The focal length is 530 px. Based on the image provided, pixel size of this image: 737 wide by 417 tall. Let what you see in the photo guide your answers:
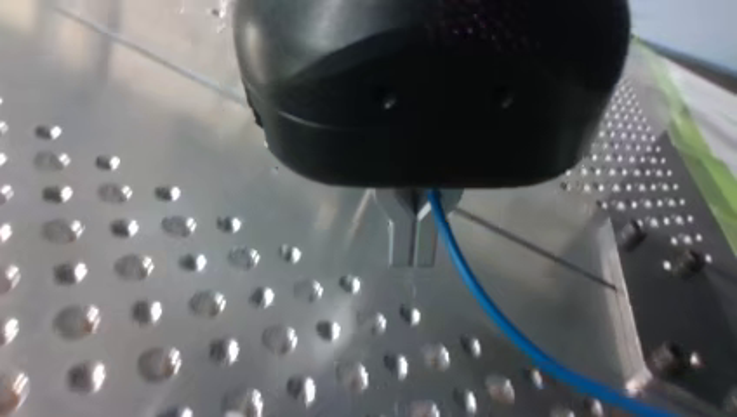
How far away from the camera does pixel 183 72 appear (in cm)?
21.5

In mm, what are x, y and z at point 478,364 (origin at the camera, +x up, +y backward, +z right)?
(-40, -152, 30)

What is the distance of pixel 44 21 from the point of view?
20.3cm

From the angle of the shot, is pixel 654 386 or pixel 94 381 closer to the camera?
pixel 94 381

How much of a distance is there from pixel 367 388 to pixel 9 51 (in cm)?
16.6

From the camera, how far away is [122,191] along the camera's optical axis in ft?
0.49

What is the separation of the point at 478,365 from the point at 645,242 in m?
0.14

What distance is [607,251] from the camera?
0.23 m

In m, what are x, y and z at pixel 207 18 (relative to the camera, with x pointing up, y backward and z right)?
(0.103, -0.264, -0.083)

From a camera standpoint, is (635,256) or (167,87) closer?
(167,87)

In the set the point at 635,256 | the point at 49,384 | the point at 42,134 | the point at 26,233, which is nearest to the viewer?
the point at 49,384

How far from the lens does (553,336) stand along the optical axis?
17.5 cm

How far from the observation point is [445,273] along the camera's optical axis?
179 millimetres

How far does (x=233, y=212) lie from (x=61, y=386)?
0.231 feet

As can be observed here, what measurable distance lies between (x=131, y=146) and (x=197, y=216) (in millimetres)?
36

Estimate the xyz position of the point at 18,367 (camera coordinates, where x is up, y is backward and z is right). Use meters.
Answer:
(-0.028, -0.103, -0.070)

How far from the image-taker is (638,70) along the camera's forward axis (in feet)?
1.97

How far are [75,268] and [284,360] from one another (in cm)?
5.4

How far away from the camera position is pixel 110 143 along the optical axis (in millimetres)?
165

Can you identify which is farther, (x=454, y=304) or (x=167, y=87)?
(x=167, y=87)

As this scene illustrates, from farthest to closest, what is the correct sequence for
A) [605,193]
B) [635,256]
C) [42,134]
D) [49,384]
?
[605,193]
[635,256]
[42,134]
[49,384]

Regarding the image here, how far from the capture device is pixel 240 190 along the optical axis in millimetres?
171

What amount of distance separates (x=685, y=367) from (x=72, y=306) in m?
0.19
